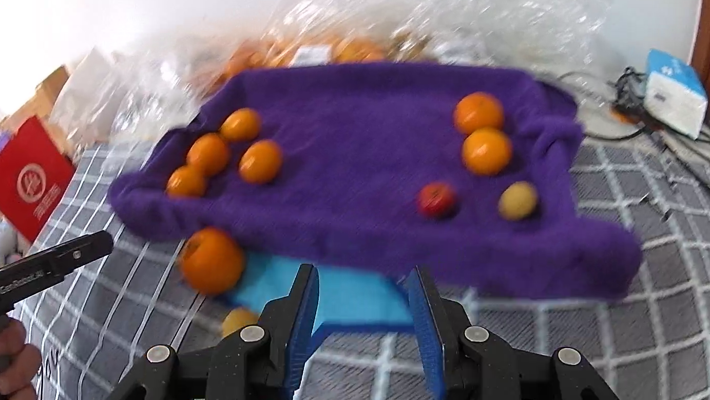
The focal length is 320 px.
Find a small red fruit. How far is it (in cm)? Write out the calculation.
Location: (437, 202)
Endpoints: (417, 200), (457, 200)
Size in pixels = 457 - 417 = 40 px
True size ~ 2.6 cm
Depth = focal length * true size / size in pixels = 320 * 2.6 / 40 = 20.8 cm
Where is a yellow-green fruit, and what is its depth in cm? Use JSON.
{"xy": [520, 199], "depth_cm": 18.0}
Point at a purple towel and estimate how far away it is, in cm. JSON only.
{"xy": [363, 134], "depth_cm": 27.6}
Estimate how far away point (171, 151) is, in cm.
25.7
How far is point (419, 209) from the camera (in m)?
0.205
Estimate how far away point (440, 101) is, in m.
0.293
